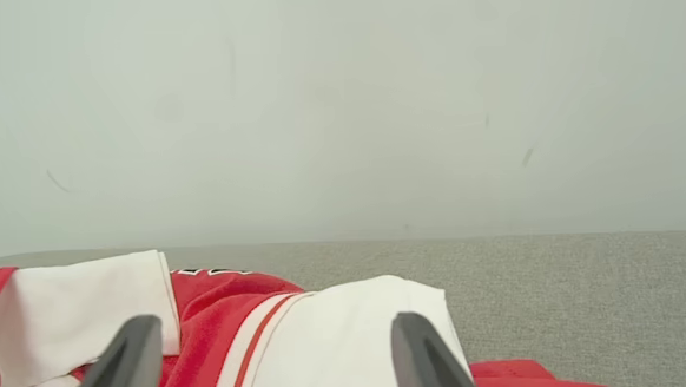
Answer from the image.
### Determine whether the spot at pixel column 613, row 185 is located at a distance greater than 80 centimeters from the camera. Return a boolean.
false

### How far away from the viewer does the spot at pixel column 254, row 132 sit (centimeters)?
58.8 centimeters

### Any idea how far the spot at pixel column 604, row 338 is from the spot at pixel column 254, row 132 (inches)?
15.5 inches

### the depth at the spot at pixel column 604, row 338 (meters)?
0.287 meters

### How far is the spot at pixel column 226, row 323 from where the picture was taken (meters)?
0.270 meters

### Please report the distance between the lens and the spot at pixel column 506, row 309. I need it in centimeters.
32.0 centimeters

